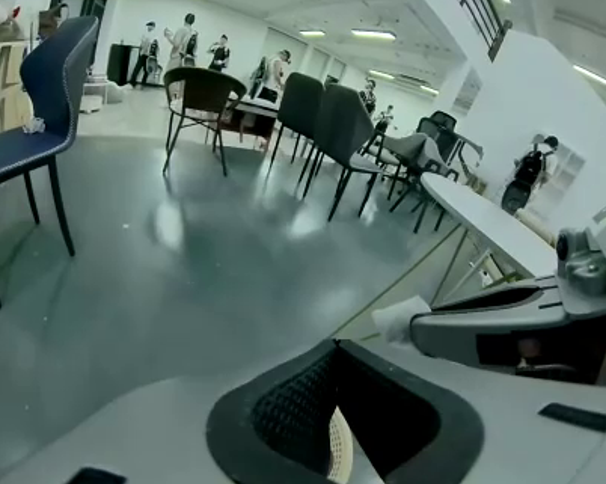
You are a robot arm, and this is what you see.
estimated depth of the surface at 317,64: 5.39 m
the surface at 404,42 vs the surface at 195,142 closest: the surface at 195,142
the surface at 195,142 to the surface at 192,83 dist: 0.98 m
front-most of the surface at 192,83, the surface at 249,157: the surface at 192,83
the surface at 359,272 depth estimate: 1.25 m
